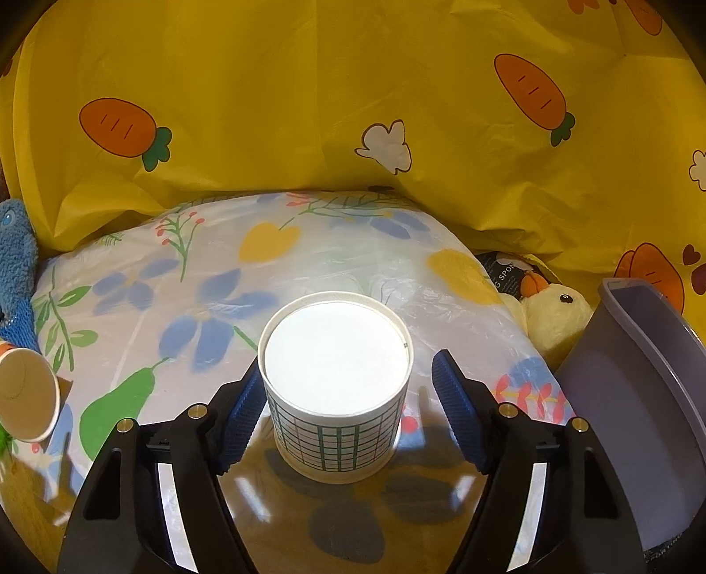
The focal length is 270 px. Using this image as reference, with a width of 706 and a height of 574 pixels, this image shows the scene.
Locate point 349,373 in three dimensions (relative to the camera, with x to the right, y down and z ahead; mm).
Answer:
(-1, 26, 79)

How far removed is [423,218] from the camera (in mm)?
292

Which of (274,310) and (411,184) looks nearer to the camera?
(274,310)

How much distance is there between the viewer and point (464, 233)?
0.378 meters

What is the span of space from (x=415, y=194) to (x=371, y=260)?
0.126 m

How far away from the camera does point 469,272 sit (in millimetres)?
228

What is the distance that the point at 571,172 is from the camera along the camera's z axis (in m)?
0.306

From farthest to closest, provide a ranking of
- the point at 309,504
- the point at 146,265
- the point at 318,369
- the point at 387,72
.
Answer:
the point at 146,265 → the point at 387,72 → the point at 309,504 → the point at 318,369

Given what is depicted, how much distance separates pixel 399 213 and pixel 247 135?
18.4 centimetres

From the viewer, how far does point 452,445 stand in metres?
0.125

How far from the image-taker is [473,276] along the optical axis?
22.4cm

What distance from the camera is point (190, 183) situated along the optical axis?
0.284 m

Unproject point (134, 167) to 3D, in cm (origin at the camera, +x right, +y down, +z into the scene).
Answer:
(-30.3, -16.7, 26.0)

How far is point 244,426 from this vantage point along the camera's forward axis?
0.266 ft

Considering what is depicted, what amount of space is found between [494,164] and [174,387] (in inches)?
16.71

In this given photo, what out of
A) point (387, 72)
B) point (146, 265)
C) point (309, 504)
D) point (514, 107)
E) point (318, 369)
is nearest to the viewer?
point (318, 369)

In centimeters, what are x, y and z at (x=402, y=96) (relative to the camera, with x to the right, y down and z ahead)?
(4.8, -18.4, 21.4)

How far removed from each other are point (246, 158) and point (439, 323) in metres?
0.253

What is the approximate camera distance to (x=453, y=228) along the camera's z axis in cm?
36.7

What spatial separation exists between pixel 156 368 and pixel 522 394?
0.822ft

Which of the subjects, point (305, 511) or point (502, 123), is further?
point (502, 123)

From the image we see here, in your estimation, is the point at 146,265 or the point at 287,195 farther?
the point at 287,195
